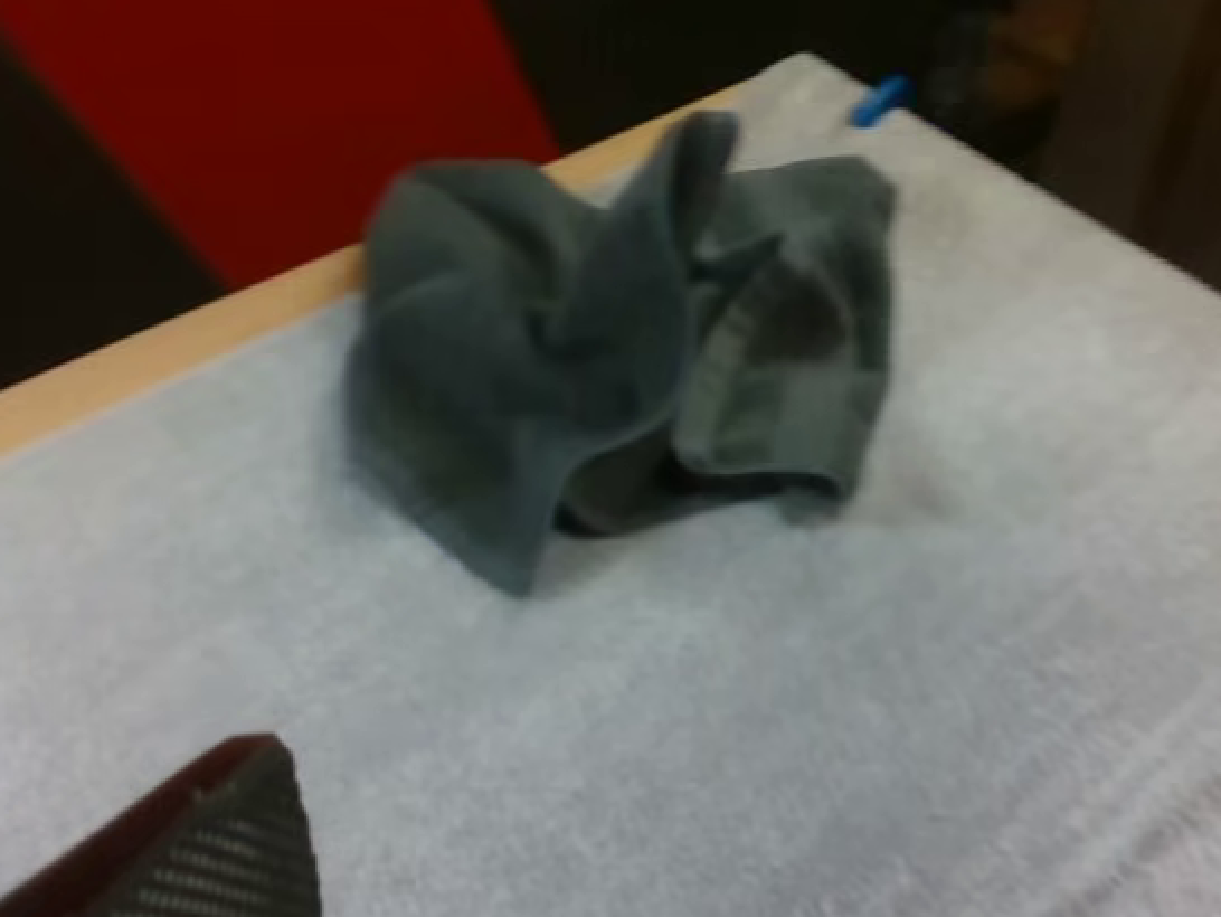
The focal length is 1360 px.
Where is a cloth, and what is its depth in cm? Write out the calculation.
Position in the image: (654, 358)
Edge pixels: (348, 402), (889, 302)
Span in the image = sqrt((889 - 348)^2 + (402 - 302)^2) = 550 px
Physical span ≈ 25.3 cm
Distance from the camera = focal length * physical span / span in the image = 1360 * 25.3 / 550 = 62.6 cm
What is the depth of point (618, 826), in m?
0.46
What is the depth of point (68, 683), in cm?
51.3
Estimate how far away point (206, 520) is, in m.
0.57
